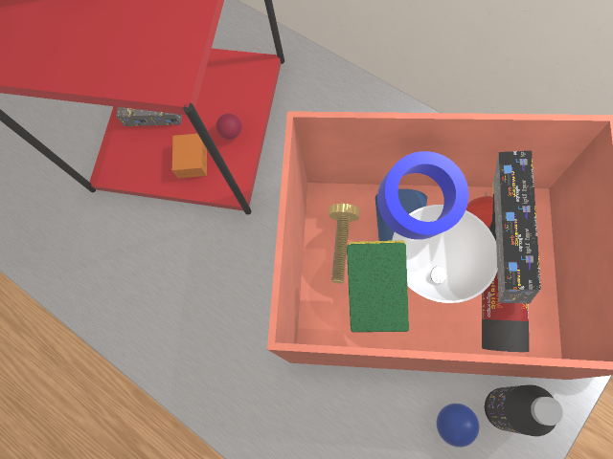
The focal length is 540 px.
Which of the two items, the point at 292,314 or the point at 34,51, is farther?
the point at 292,314

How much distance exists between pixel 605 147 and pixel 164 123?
672mm

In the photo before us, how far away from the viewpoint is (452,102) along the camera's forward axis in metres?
1.411

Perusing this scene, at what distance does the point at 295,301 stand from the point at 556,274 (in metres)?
0.393

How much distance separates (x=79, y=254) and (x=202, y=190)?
231mm

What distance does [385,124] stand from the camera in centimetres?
69.1

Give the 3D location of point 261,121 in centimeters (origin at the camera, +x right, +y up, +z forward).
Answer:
(-7.8, 18.4, 91.9)

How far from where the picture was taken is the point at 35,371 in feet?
5.501

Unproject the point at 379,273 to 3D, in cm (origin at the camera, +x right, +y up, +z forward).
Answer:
(9.2, -5.5, 67.5)

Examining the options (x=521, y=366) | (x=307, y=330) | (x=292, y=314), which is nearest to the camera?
(x=521, y=366)

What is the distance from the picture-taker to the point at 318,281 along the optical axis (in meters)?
0.841

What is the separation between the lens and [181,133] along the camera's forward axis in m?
0.926

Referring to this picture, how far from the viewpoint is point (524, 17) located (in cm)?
102.7

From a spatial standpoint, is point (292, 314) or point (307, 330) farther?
point (307, 330)

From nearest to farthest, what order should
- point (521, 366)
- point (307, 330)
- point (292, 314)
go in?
point (521, 366)
point (292, 314)
point (307, 330)

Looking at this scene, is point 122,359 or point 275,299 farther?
point 122,359

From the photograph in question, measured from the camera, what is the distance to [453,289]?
0.720m

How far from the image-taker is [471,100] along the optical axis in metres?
1.352

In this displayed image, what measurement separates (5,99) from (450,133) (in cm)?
81.3

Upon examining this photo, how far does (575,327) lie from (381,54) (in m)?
0.932

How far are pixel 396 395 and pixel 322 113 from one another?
0.416m

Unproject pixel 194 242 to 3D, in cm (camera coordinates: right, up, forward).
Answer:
(-18.3, -2.1, 88.2)

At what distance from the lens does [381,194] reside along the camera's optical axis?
708mm
